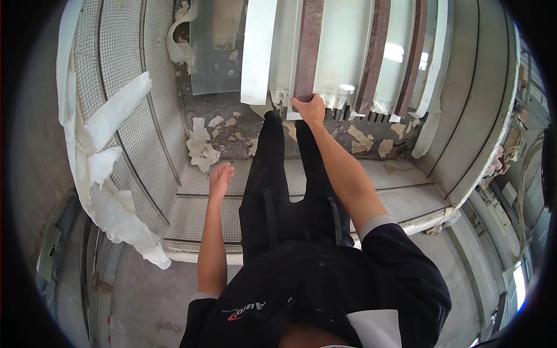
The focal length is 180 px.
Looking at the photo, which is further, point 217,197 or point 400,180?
point 400,180

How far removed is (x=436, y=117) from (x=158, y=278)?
3.092 metres

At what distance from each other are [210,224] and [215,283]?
6.46 inches

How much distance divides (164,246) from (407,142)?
75.84 inches

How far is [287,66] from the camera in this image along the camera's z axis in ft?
1.760

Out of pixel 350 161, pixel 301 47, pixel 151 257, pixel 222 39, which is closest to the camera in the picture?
pixel 350 161

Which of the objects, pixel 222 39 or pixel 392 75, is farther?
pixel 222 39

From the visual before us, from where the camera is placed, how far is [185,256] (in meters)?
0.714

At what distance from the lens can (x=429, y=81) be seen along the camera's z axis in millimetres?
646

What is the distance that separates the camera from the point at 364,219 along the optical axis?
0.286 m

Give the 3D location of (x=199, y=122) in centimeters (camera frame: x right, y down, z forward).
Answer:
(-53.5, -29.8, 101.9)

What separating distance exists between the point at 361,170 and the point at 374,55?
1.573ft

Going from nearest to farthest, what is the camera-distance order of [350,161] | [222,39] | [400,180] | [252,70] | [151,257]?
[350,161] → [252,70] → [151,257] → [222,39] → [400,180]

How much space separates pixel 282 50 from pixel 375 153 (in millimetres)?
1185

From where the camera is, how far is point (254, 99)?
0.576 m

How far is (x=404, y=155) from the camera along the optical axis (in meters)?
1.378

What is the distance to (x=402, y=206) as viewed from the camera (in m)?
0.962

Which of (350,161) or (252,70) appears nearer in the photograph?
(350,161)

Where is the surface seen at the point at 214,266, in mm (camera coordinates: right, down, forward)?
(-167, 234, 359)

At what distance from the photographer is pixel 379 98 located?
0.698 metres

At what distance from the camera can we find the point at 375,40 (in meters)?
0.468

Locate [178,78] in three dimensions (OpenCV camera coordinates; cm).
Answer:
(-62.6, -53.8, 82.6)

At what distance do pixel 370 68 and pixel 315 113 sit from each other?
1.033 feet
